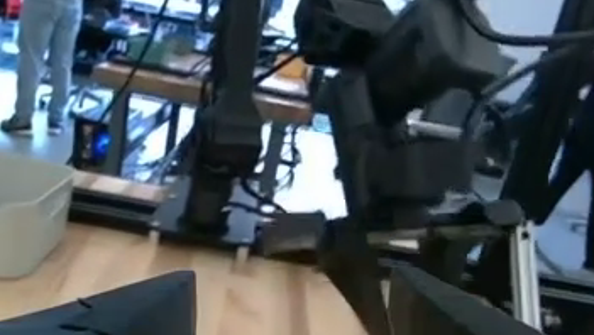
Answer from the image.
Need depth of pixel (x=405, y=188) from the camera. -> 35.1 cm
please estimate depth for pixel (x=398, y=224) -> 37.5 cm
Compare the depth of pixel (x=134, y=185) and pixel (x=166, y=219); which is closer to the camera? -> pixel (x=166, y=219)
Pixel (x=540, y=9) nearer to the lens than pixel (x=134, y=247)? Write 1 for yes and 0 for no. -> 0
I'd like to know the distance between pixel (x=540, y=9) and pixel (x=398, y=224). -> 457.7 cm
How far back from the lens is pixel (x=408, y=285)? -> 9.9 cm
